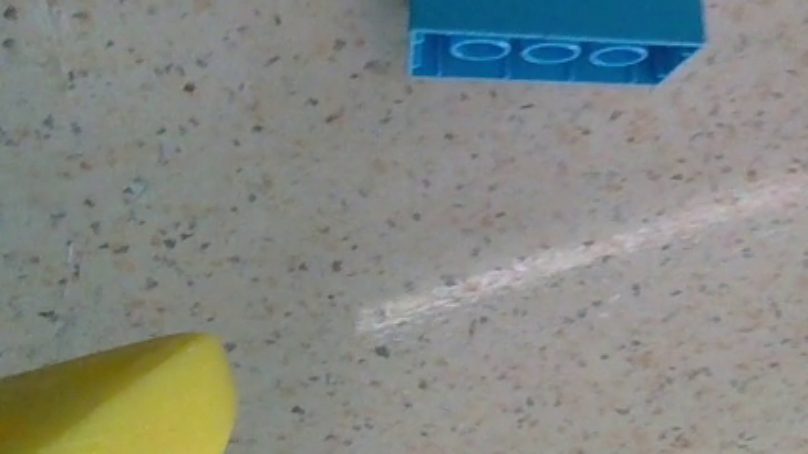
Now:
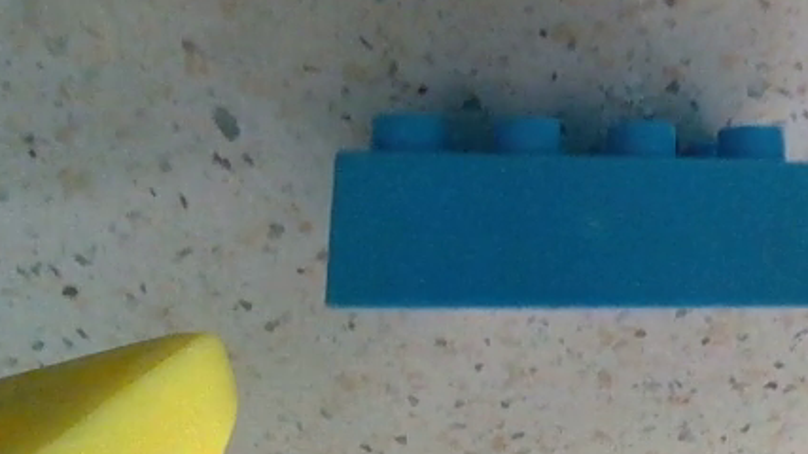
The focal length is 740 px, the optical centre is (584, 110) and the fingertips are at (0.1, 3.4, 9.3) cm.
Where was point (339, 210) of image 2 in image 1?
out of view
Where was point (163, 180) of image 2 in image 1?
[265, 3]
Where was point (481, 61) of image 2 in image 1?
out of view
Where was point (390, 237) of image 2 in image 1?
out of view
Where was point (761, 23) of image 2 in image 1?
out of view
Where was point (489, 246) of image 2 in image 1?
out of view
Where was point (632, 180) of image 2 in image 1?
out of view
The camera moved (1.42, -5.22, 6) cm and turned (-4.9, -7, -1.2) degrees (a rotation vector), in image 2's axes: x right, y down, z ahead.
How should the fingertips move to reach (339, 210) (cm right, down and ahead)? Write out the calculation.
In image 1: out of view, so can't triangulate
Estimated depth ≈ 8.9 cm
Right of the camera = (x − centre x) × depth / focal length = (339 − 584) × 8.9 / 740 = -2.9 cm
Down from the camera = (y − centre y) × depth / focal length = (210 − 110) × 8.9 / 740 = 1.2 cm
Offset = (right, down, depth) − fingertips = (-2.9, 1.2, 8.9) − (0.1, 3.4, 9.3) = (-3.0, -2.2, -0.4) cm
Is that point where the fingertips would close? no
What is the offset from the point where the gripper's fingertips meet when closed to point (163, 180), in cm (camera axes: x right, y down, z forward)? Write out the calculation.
In image 1: (265, 3)
Lens distortion: small
Without the rotation = (265, 3) rotated by (4.9, 7, 1.2) degrees = (366, -62)
Shift in y = -62 − 180 = -242 px
Pixels from centre = -62 − 110 = -172 px
Depth = (focal length × move down − pixels from centre × move ahead) / shift = (740 × (-5.22) − (-172) × 6) / (-242) = (-3862.8 − (-1032)) / (-242) = -2830.8 / (-242) = 11.7 cm
Right of the camera = (x − centre x) × depth / focal length = (163 − 584) × 11.7 / 740 = -6.7 cm
Down from the camera = (y − centre y) × depth / focal length = (180 − 110) × 11.7 / 740 = 1.1 cm
Offset = (right, down, depth) − fingertips = (-6.7, 1.1, 11.7) − (0.1, 3.4, 9.3) = (-6.8, -2.3, 2.4) cm
Is that point where the fingertips would close? no
